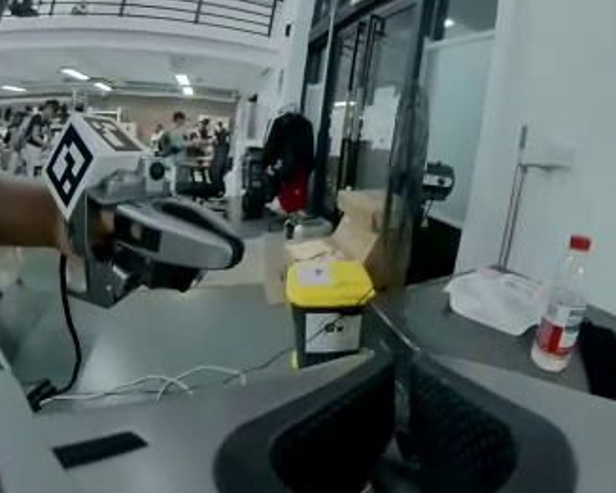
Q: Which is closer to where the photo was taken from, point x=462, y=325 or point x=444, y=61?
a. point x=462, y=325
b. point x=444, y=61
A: a
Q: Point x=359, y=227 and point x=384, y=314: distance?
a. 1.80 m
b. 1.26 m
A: b
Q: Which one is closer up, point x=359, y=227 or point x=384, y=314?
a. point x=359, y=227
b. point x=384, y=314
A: b
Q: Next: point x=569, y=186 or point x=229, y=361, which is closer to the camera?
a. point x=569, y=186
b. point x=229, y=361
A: a
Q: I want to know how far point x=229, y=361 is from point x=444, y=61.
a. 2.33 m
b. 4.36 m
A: a
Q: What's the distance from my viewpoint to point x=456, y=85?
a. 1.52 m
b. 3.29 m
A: a
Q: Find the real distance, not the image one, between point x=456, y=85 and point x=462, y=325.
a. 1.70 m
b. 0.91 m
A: a
